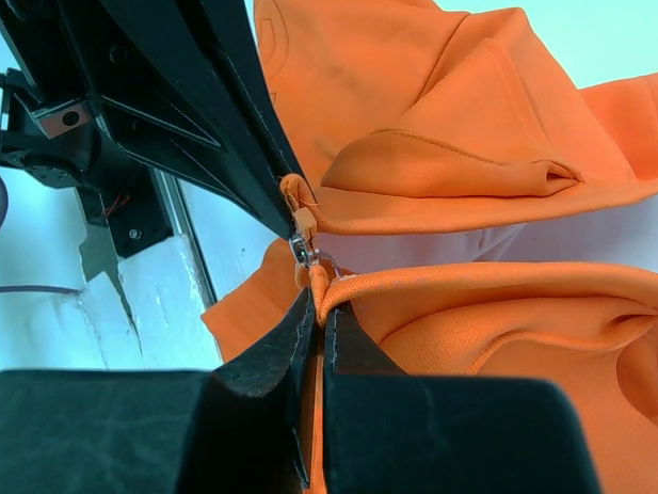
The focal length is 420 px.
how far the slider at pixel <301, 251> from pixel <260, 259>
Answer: about 11.1 inches
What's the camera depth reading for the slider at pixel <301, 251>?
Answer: about 5.8 inches
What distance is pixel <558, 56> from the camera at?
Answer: about 14.3 inches
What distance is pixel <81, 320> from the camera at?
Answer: about 19.3 inches
